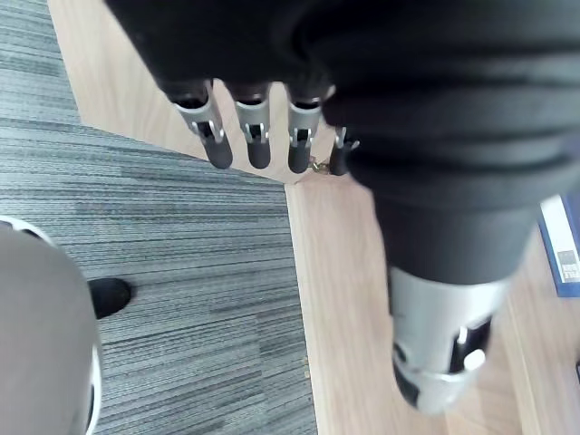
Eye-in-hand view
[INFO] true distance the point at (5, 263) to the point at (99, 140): 46.7cm
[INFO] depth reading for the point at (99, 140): 54.2cm
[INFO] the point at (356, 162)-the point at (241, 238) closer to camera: the point at (356, 162)
